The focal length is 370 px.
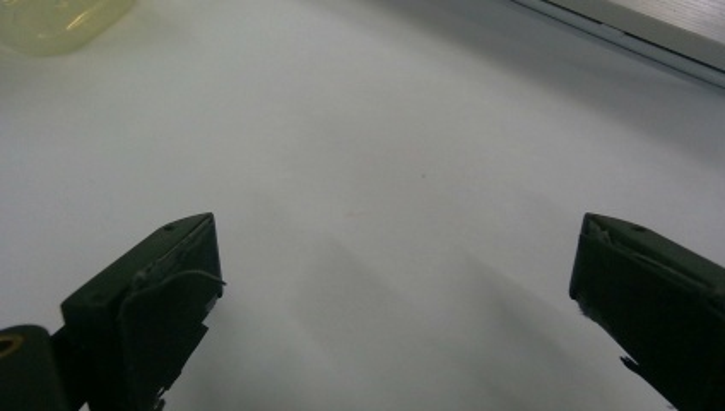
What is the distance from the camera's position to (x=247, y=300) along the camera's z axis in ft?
0.40

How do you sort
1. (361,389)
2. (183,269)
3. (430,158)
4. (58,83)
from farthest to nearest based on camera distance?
(58,83) > (430,158) > (361,389) > (183,269)

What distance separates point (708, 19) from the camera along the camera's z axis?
0.495 ft

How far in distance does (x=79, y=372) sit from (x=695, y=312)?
99 millimetres

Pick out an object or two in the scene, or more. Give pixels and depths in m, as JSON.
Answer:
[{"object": "lid", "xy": [60, 19], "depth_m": 0.192}]

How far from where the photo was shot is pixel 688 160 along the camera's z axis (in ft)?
0.46

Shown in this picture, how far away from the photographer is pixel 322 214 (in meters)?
0.14

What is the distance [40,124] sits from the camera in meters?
0.16

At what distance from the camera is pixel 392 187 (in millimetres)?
140

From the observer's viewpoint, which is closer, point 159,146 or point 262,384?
point 262,384

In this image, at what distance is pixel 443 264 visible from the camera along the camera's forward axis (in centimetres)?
12.6

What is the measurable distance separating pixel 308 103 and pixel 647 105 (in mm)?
141

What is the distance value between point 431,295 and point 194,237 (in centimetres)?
7.6

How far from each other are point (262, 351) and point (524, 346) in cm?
8.1

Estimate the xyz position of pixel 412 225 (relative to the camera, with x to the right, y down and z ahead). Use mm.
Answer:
(18, 7, 133)

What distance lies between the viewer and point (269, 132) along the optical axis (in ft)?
0.50

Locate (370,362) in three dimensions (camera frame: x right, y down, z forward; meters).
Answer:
(0.003, 0.048, 0.113)
